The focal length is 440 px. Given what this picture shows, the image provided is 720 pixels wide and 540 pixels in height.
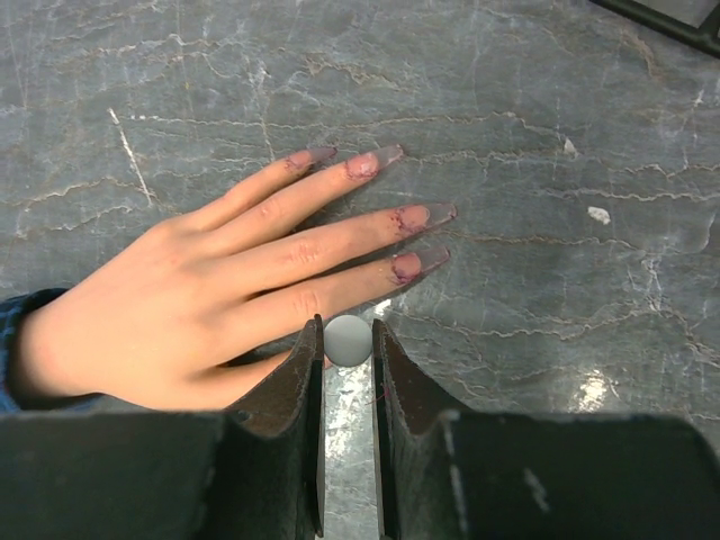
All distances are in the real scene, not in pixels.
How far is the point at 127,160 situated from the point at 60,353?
11.0 cm

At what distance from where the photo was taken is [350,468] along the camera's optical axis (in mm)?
186

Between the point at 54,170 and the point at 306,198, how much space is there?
18.6cm

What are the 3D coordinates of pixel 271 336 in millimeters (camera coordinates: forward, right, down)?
(176, -34, 26)

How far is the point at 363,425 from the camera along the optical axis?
185 mm

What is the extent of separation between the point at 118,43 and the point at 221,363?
0.197 meters

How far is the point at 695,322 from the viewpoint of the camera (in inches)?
5.70

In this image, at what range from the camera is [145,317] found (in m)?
0.179

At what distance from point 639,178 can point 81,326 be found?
9.01 inches

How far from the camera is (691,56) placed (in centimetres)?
14.9

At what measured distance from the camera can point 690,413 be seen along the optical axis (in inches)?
5.68

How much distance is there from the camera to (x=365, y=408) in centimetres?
18.5

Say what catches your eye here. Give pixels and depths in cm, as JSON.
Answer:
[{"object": "nails", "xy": [439, 212], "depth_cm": 17.7}, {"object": "small round white cap", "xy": [349, 340], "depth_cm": 13.2}]

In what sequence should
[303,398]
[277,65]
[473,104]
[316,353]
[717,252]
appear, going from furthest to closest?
[277,65] > [473,104] > [717,252] > [316,353] > [303,398]

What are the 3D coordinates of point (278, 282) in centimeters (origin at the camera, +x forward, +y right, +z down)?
(17.4, -3.1, 0.5)

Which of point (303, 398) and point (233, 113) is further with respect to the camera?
point (233, 113)

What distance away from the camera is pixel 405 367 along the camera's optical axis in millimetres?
102

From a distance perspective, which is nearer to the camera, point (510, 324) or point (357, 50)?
point (510, 324)
